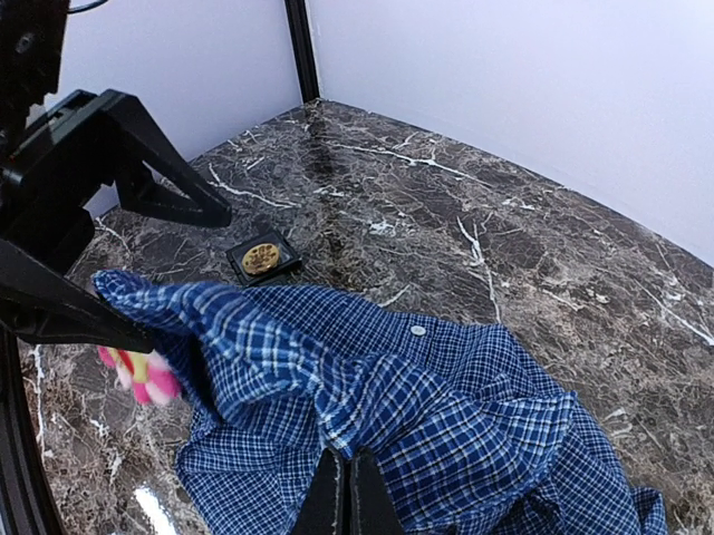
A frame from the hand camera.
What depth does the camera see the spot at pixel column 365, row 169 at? roughly 0.540 m
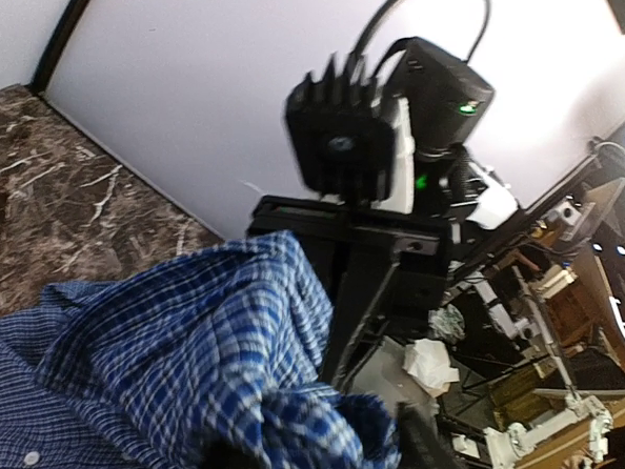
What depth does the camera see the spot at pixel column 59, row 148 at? roughly 0.503 m
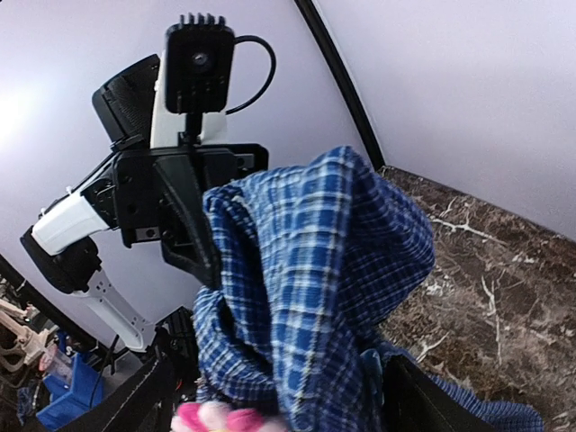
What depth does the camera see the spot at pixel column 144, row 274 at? roughly 0.759 m
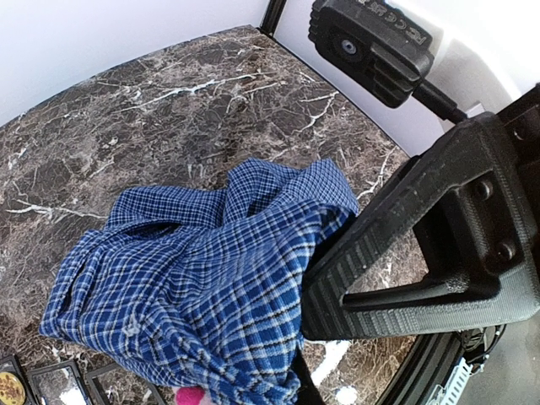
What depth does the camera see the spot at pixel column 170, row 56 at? roughly 0.508 m
